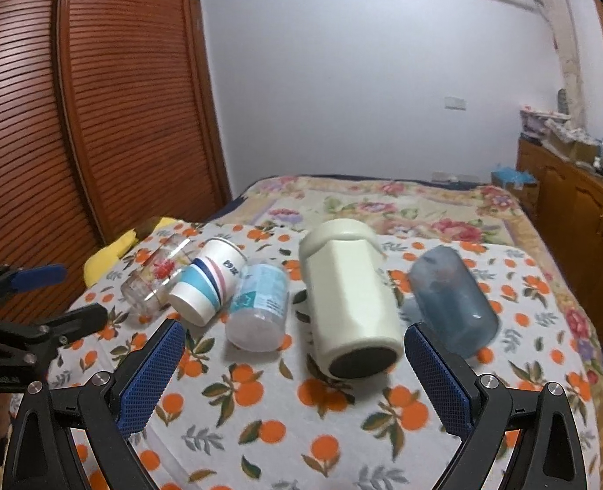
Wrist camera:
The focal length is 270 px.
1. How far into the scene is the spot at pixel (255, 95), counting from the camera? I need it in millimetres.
1971 millimetres
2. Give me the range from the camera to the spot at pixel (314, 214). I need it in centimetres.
109.3 centimetres
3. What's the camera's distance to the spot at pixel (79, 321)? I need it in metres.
0.117 metres
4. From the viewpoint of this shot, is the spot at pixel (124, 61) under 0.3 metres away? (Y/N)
N
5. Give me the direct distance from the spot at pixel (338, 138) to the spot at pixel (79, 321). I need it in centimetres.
214.0 centimetres
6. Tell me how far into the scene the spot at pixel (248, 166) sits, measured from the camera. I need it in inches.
92.4 inches
